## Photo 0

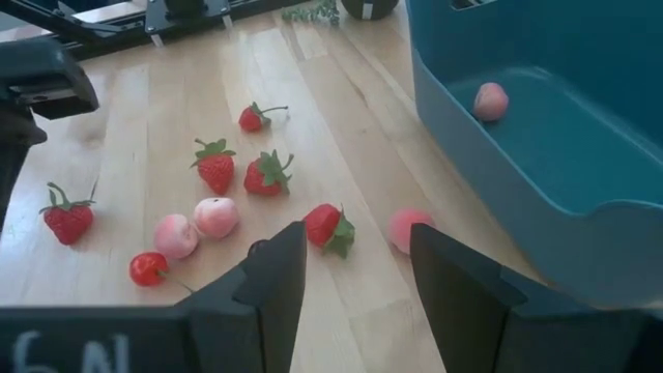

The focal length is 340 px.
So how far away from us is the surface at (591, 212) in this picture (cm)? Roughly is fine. 15
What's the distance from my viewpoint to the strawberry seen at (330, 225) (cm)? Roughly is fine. 24
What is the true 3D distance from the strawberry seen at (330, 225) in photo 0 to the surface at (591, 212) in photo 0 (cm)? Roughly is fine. 15
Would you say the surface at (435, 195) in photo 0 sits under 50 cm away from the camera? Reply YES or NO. YES
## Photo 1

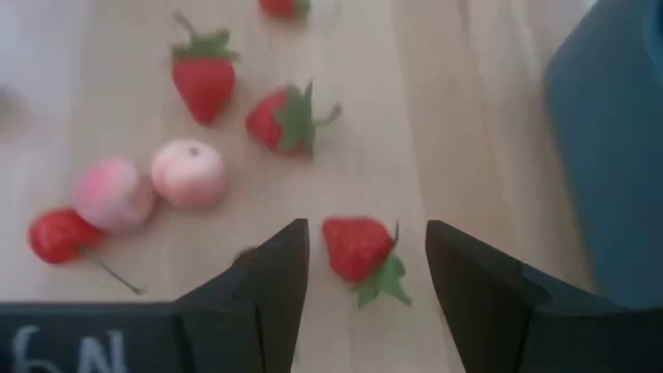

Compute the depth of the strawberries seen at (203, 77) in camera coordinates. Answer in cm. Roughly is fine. 17
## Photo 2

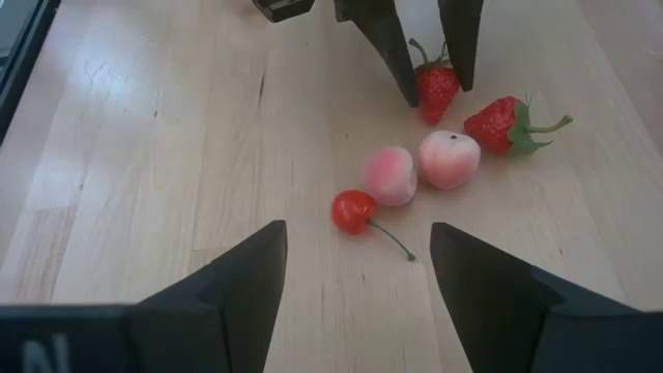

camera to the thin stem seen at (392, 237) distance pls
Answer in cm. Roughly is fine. 19
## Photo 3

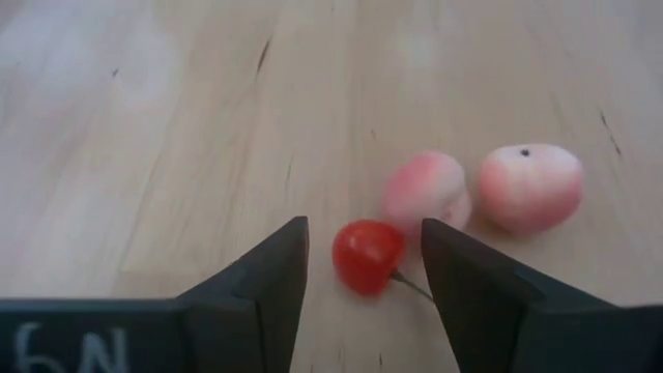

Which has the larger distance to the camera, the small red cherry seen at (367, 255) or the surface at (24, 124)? surface at (24, 124)
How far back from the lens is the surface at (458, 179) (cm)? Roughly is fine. 11
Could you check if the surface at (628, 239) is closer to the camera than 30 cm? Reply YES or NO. YES
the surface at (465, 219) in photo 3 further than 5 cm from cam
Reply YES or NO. YES
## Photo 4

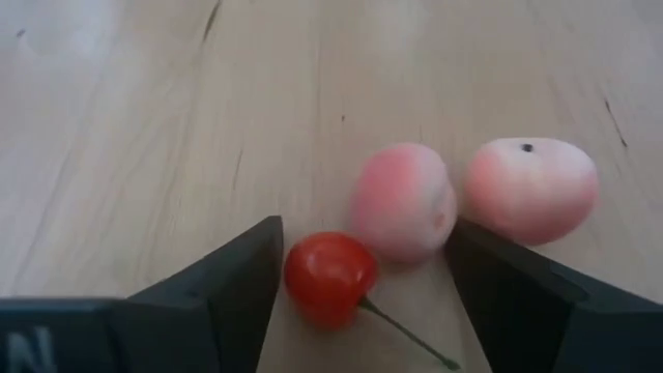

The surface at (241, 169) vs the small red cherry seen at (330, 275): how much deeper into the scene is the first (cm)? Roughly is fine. 3
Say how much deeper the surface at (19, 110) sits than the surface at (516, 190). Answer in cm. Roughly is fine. 4
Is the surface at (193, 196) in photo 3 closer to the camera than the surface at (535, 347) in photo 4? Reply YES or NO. NO
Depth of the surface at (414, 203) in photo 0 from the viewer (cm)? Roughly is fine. 28
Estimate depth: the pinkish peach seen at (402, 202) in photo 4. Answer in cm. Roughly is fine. 9
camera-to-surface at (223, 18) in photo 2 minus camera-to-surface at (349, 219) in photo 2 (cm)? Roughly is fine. 11
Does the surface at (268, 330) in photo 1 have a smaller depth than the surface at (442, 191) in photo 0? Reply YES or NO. YES
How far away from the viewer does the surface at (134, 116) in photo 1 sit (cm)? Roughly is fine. 18
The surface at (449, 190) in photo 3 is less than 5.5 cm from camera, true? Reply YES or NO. NO
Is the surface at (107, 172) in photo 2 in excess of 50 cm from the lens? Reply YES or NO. NO
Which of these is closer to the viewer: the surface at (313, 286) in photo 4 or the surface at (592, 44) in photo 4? surface at (313, 286) in photo 4
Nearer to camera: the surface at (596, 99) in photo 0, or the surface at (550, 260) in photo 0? surface at (550, 260) in photo 0
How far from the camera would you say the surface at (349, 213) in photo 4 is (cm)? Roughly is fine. 11
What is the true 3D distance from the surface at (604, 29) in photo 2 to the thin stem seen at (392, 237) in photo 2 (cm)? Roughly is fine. 21
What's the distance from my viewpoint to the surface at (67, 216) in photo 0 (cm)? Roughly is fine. 28
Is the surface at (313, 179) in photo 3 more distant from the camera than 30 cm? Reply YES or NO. NO
